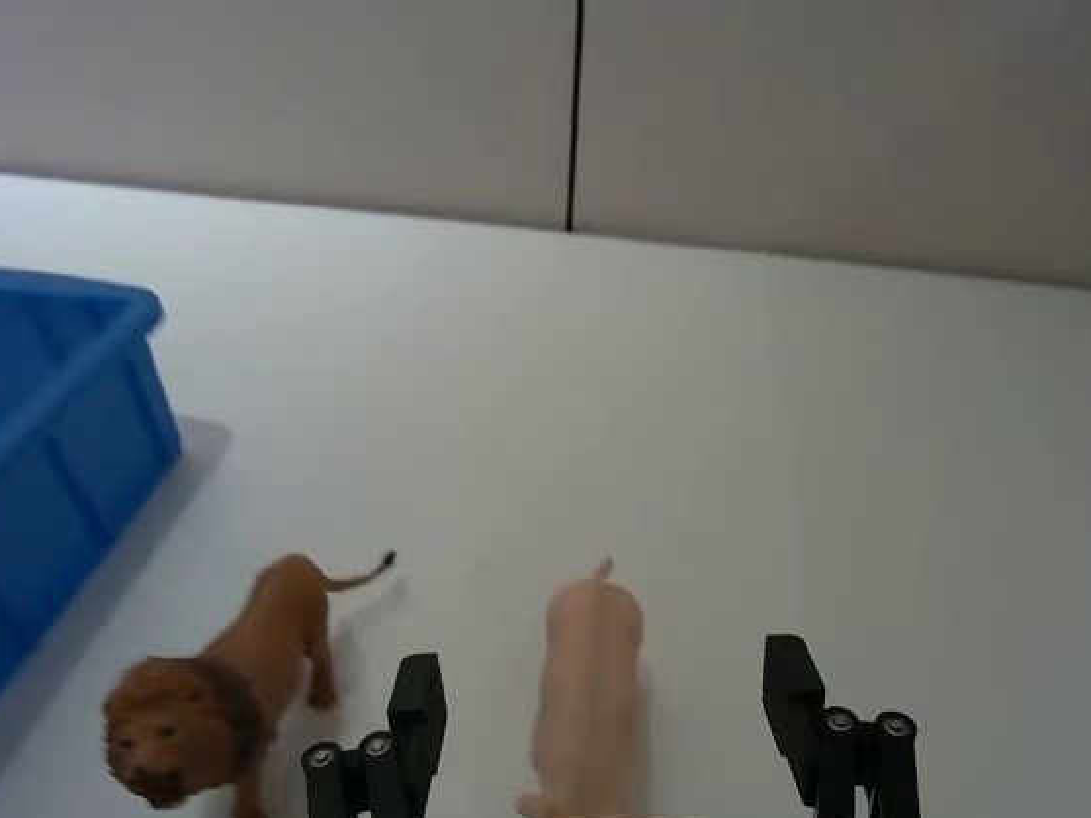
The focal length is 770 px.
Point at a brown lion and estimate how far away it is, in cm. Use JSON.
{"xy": [190, 723], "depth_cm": 17.2}
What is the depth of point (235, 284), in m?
0.435
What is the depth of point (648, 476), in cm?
34.0
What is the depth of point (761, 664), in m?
0.271
